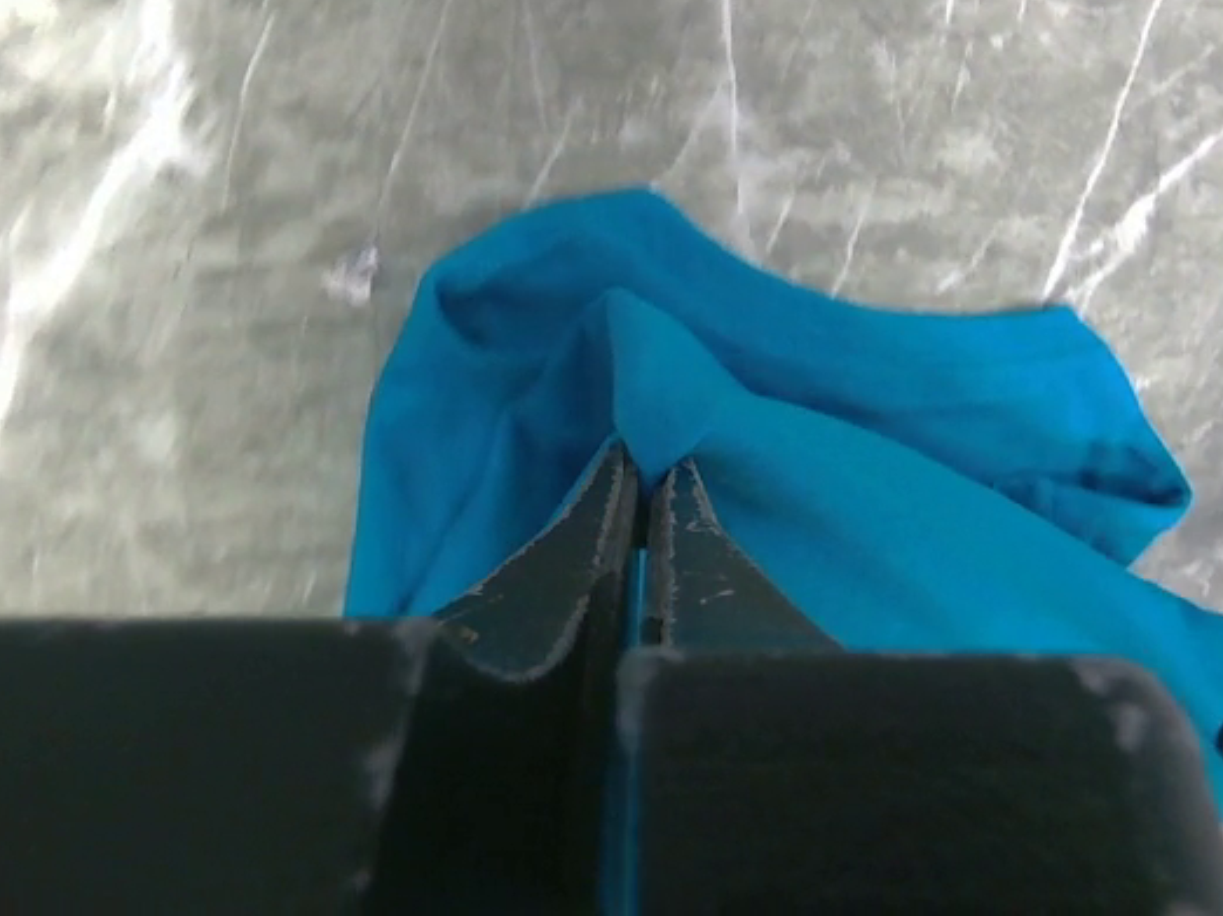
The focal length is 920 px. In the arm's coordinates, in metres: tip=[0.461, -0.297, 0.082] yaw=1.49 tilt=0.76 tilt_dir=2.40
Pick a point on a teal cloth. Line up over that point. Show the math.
Teal cloth: pixel (952, 483)
Going straight down, the gripper lands at: (534, 374)
Offset right in the picture ≈ 0.096 m
Offset up in the picture ≈ -0.035 m
Picture right, in the arm's axes = (cos(yaw), sin(yaw)) = (cos(1.49), sin(1.49)) = (0.081, 0.997)
Picture up, in the arm's axes = (-sin(yaw), cos(yaw)) = (-0.997, 0.081)
Move = offset right × picture right + offset up × picture up = 0.096 × (0.081, 0.997) + (-0.035) × (-0.997, 0.081) = (0.043, 0.093) m
New position = tip + move = (0.461, -0.297) + (0.043, 0.093) = (0.504, -0.204) m
Distance to move = √(0.043² + 0.093²) = 0.102 m
Lined up before moving (within 0.02 m)? 0.102 ≥ 0.02, so no
